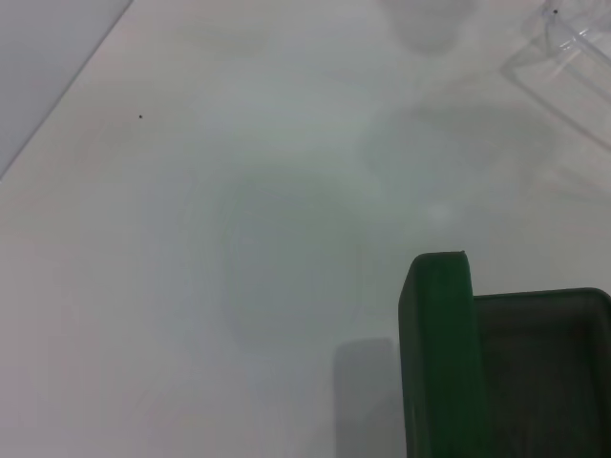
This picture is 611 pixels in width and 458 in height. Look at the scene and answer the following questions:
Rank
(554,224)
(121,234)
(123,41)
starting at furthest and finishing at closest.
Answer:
(123,41), (121,234), (554,224)

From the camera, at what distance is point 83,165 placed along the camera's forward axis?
0.364 meters

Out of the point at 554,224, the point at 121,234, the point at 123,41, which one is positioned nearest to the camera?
the point at 554,224

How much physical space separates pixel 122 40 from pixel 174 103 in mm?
74

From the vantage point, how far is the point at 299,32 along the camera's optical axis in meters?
0.367

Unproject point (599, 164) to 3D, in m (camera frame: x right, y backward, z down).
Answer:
(0.146, -0.287, -0.033)

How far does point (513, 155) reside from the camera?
0.981 ft

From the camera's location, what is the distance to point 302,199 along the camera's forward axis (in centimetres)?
31.7

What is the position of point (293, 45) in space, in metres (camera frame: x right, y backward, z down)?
(-0.003, -0.364, -0.117)

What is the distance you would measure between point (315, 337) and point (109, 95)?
0.217m

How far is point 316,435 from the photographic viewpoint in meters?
0.265

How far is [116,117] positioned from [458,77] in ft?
0.692

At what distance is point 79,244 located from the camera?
1.113ft

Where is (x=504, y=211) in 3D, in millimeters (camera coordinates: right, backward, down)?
(101, -288, -10)

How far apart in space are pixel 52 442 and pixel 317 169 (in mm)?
196

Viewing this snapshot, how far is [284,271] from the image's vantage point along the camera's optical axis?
0.991 ft

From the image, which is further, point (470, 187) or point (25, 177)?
point (25, 177)

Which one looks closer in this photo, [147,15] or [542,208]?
[542,208]

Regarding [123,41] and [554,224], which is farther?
[123,41]

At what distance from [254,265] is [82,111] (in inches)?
6.69

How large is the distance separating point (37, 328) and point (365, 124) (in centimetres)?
21.4

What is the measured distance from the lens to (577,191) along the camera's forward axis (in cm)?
28.4

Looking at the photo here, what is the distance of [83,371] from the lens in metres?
0.305
